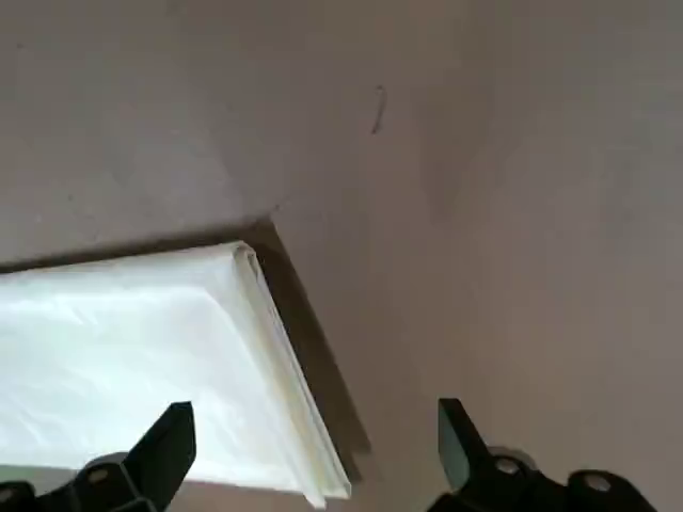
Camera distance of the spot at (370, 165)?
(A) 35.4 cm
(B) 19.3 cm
B
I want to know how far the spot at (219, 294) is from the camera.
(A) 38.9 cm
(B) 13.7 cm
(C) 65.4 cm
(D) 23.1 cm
D
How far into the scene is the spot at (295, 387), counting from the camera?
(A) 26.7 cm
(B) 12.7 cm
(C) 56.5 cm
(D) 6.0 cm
A
